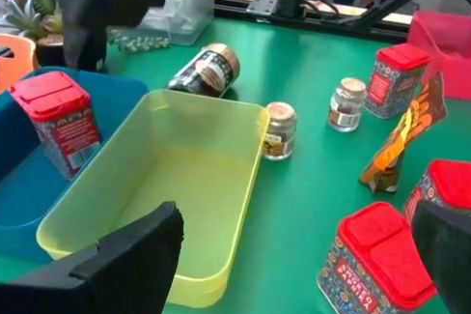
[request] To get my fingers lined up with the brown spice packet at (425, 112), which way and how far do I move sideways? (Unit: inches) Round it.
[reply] For the brown spice packet at (425, 112): 5 in right.
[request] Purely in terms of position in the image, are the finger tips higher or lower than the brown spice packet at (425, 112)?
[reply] The finger tips are lower in the image.
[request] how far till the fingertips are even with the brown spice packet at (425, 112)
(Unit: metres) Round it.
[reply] Around 0.16 m to go.
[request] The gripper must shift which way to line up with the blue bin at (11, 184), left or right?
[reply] The answer is left.
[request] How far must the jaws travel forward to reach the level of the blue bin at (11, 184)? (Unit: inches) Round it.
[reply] Roughly 7 in ahead of the tips.
